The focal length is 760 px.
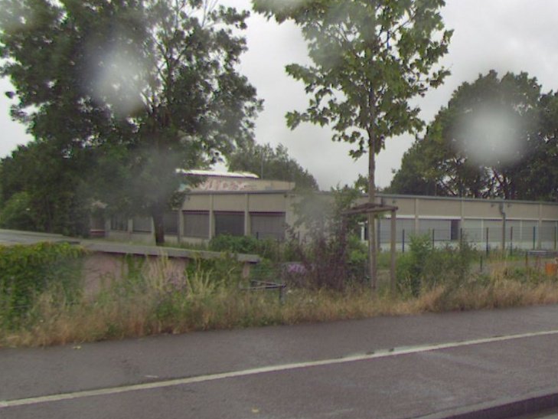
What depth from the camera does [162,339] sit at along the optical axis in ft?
27.8

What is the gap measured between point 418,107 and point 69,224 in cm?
4957

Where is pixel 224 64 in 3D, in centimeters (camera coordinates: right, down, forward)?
(-256, -679, 3796)

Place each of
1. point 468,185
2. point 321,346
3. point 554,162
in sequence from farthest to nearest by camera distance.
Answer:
point 468,185
point 554,162
point 321,346

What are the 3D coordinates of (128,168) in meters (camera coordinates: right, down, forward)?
(-5.99, -1.59, 31.64)

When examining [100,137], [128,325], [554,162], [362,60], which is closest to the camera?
[128,325]

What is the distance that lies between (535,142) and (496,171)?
769cm

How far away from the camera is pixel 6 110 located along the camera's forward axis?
35089 mm

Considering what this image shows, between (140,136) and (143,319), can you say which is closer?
(143,319)

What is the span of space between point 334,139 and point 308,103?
1294 millimetres

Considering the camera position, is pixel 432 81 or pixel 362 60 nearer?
pixel 362 60

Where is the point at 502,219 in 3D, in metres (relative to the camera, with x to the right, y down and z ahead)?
(17.59, 0.76, 58.12)

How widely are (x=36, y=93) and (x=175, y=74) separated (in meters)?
7.50

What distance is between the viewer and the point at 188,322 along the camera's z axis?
941cm

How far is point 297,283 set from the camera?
1020 cm

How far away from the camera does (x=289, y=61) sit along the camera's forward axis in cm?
1318

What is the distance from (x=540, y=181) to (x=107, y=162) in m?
47.9

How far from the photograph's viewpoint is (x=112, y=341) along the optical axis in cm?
830

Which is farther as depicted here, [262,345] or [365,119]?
[365,119]

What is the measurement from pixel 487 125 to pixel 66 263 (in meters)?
58.6

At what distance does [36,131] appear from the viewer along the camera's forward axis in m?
34.3

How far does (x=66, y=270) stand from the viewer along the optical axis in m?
20.0

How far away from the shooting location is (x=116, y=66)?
34.0 meters
